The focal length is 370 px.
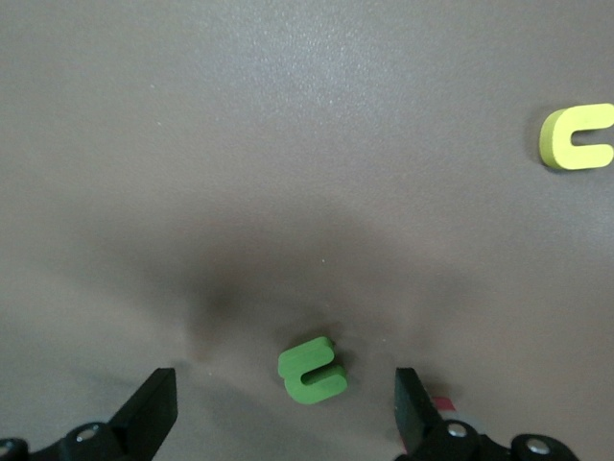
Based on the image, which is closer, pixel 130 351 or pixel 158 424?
pixel 158 424

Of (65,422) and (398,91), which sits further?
(65,422)

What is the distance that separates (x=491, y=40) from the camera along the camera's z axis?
0.136 meters

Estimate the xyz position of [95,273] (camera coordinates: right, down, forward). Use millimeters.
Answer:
(-85, 15, 146)

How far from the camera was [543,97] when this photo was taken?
0.461 ft

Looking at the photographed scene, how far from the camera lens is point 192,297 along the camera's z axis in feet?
0.493

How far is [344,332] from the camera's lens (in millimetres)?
157

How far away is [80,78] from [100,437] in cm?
11.8

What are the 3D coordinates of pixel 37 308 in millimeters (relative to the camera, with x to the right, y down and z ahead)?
(-109, 30, 148)

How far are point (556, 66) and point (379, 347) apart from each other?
129 millimetres

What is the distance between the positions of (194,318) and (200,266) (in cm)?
2.2

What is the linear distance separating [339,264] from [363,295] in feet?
0.055

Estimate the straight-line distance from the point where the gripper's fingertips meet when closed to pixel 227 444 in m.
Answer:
0.041

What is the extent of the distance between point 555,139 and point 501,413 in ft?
0.398

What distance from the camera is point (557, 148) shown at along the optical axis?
0.450 ft

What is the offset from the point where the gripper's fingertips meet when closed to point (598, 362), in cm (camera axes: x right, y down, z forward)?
(14.0, -0.5, 0.1)

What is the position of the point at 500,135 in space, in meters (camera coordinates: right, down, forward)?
(0.074, -0.038, 0.143)

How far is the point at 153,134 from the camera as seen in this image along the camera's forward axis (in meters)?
0.137

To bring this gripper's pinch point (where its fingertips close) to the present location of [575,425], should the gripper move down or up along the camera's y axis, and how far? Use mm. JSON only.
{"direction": "down", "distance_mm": 27}

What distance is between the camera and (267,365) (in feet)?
0.519

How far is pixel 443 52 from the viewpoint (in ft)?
0.445

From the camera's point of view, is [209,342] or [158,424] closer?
[158,424]

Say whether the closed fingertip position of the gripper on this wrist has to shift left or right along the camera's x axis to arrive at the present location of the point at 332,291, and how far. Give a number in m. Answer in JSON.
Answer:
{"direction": "right", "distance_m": 0.020}

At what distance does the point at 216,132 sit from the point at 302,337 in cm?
8.9

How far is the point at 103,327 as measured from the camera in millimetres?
151
